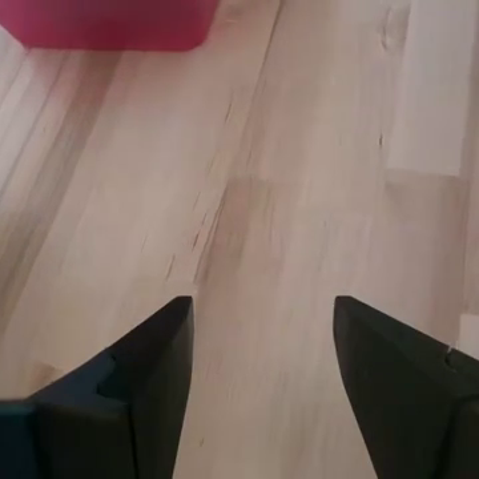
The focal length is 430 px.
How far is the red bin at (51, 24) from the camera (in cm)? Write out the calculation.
Physical size ~ 16.7 cm
Edges: (1, 25), (209, 25)
Apparent size = 209 - 1 = 208 px
Distance from the camera = focal length * physical size / apparent size = 430 * 16.7 / 208 = 34.5 cm
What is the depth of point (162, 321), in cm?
8.9
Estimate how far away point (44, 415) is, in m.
0.038
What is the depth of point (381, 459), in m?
0.080
